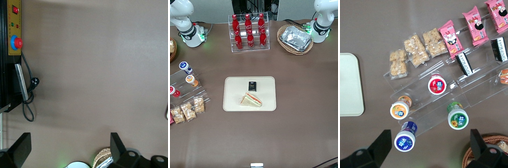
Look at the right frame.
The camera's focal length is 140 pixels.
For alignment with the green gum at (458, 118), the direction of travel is right.
